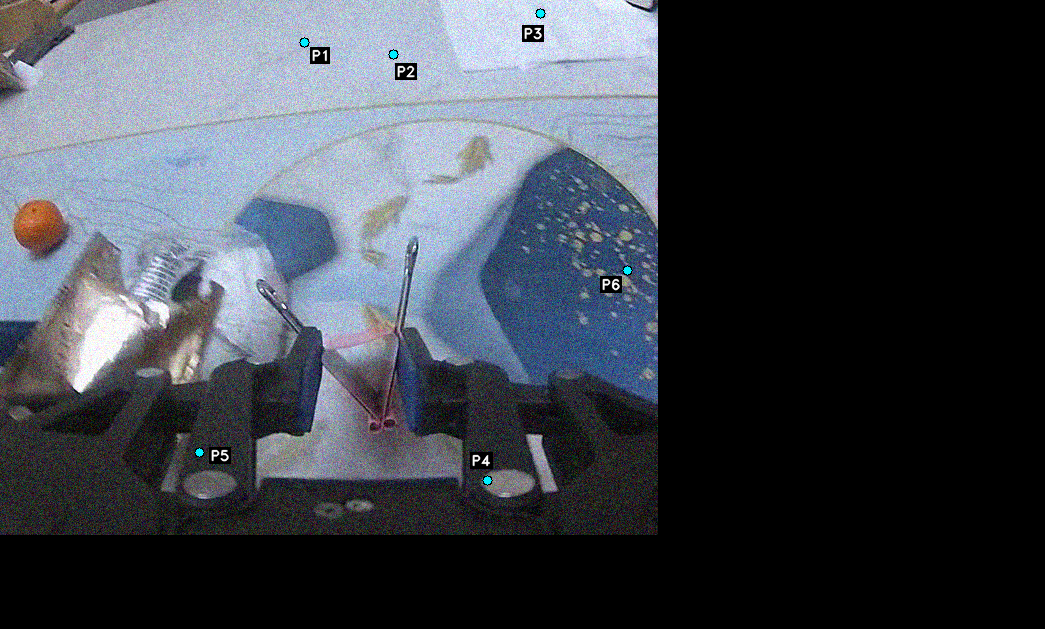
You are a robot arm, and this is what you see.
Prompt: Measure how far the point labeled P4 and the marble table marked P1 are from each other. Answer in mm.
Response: Roughly 430 millimeters.

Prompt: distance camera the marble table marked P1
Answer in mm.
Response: 421 millimeters or so.

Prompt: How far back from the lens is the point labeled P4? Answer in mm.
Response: The camera is 59 millimeters from the point labeled P4.

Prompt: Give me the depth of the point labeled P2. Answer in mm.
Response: 379 millimeters.

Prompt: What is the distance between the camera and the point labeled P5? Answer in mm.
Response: Roughly 66 millimeters from the viewpoint.

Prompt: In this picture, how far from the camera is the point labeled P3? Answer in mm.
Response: Depth: 376 millimeters.

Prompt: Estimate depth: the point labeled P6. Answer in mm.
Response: Approximately 218 millimeters.

